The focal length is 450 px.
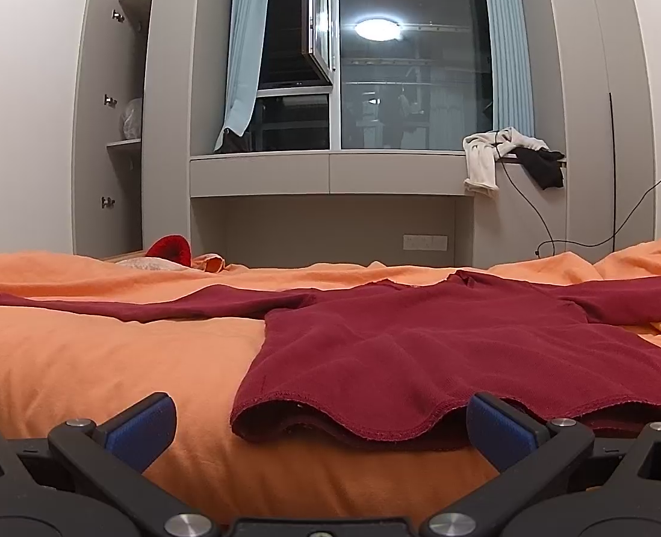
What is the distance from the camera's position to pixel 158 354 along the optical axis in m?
0.366

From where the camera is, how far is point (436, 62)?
9.239 feet

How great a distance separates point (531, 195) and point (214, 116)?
1742mm

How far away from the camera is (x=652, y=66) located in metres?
1.811

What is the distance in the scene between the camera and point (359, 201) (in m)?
2.648

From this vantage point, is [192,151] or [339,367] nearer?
[339,367]

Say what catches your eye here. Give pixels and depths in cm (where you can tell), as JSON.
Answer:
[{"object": "window ledge", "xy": [328, 168]}, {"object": "open wardrobe", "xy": [112, 114], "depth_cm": 229.1}, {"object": "orange bedding", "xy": [15, 354], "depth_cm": 33.9}]

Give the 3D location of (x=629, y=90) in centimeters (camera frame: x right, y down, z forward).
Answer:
(158.4, -97.1, 189.2)

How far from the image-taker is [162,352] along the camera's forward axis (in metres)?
0.371

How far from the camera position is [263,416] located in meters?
0.284

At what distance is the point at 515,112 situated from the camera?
240.3 cm

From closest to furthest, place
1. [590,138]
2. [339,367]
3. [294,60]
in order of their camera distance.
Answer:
[339,367] < [590,138] < [294,60]

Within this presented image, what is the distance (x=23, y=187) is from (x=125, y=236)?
0.851m

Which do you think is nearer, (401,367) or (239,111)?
(401,367)

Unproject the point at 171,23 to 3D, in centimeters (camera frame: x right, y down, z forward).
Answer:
(-86.6, -135.9, 212.9)

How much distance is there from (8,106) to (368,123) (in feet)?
7.055

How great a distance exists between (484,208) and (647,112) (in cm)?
112.6

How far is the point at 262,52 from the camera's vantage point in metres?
2.531
